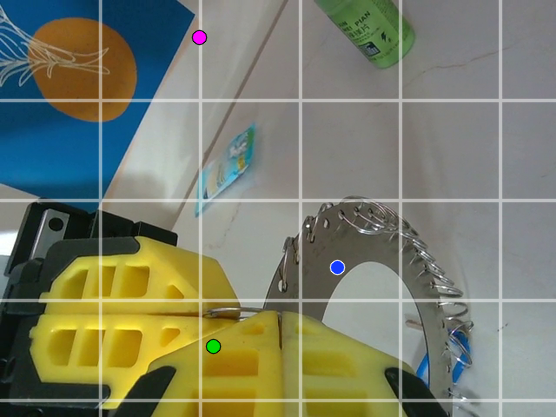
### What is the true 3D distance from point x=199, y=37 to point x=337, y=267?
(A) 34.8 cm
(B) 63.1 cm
(B)

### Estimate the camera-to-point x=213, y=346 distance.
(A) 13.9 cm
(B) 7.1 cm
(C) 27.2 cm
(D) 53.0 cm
(B)

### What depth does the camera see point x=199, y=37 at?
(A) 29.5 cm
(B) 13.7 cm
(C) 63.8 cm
(C)

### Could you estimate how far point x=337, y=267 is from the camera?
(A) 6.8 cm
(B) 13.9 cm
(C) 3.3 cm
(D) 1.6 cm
(B)

